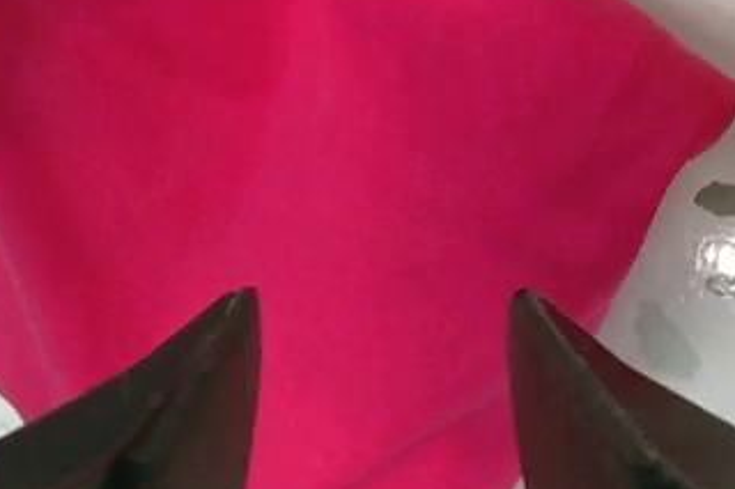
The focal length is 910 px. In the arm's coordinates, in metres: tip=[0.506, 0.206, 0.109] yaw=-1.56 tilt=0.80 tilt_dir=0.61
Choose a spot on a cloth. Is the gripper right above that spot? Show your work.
Cloth: pixel (230, 56)
Going straight down, the gripper lands at: (527, 224)
Offset right in the image ≈ -0.079 m
Offset up in the image ≈ 0.035 m
Image right, in the arm's axes = (cos(yaw), sin(yaw)) = (cos(-1.56), sin(-1.56)) = (0.011, -1.000)
Image up, in the arm's axes = (-sin(yaw), cos(yaw)) = (1.000, 0.011)
Move = offset right × image right + offset up × image up = -0.079 × (0.011, -1.000) + 0.035 × (1.000, 0.011) = (0.034, 0.079) m
Goal = tip + move = (0.506, 0.206) + (0.034, 0.079) = (0.540, 0.285) m
Length of the move = √(0.034² + 0.079²) = 0.086 m
Lined up (within 0.02 m)? 0.086 ≥ 0.02, so no
